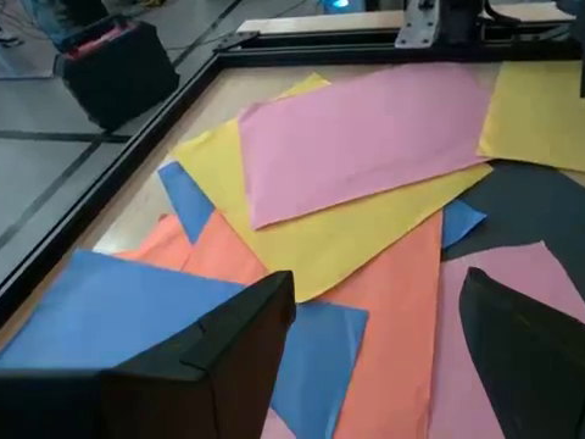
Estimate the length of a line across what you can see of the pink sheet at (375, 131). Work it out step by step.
Real span ≈ 30.1 cm
Endpoints: (244, 170), (489, 99)
Apparent span = √((489 − 244)² + (170 − 99)²) = 255 px
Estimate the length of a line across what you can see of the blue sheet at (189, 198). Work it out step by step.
Real span ≈ 3.6 cm
Endpoints: (173, 207), (202, 192)
Apparent span = √((202 − 173)² + (207 − 192)²) = 33 px
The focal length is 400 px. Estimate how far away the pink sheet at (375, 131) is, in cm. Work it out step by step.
Distance = focal length × real span / apparent span = 400 × 30.1 / 255 = 47.2 cm
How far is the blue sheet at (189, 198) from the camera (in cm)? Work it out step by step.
Distance = focal length × real span / apparent span = 400 × 3.6 / 33 = 43.6 cm
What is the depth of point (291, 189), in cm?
41.6
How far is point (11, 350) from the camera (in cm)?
34.9
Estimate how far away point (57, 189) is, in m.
1.822
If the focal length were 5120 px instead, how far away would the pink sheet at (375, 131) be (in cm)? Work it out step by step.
Distance = focal length × real span / apparent span = 5120 × 30.1 / 255 = 604.4 cm
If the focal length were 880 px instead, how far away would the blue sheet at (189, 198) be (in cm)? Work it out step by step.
Distance = focal length × real span / apparent span = 880 × 3.6 / 33 = 96.0 cm
